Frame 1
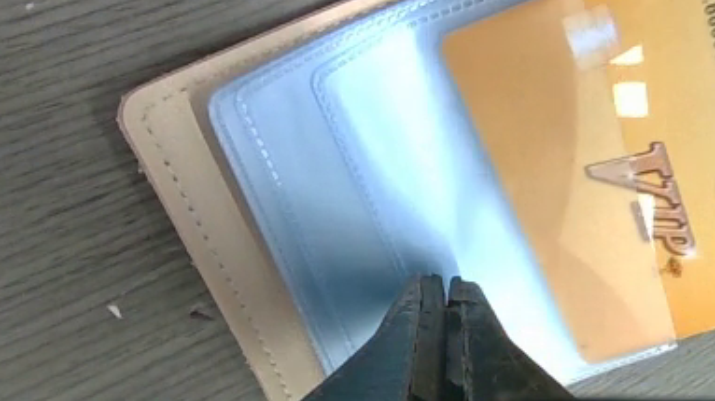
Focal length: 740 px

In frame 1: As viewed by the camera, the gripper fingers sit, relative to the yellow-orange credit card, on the left.
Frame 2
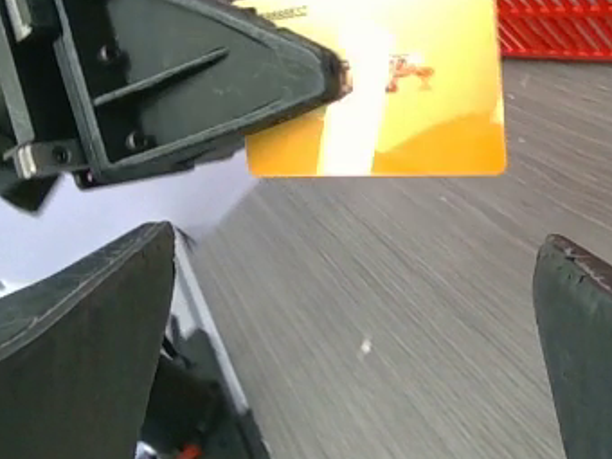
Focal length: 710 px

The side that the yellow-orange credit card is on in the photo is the right.
